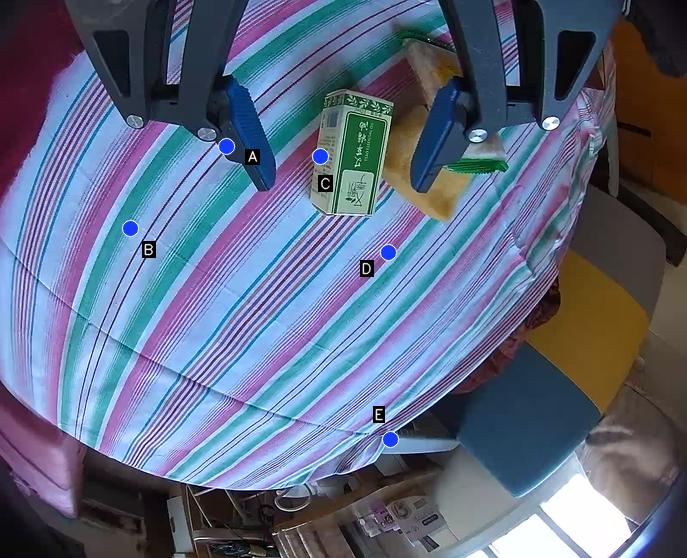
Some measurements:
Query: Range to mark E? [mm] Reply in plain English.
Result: The distance between the lens and mark E is 401 millimeters.
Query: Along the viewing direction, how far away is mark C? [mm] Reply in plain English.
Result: From the lens, mark C is about 146 millimeters away.
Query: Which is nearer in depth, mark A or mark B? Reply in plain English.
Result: Looking at mark A and mark B, what sits nearer the lens is mark A.
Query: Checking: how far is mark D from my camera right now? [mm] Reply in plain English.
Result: The distance between the lens and mark D is 207 millimeters.
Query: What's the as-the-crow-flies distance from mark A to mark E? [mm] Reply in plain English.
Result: The direct distance between mark A and mark E works out to 511 millimeters.
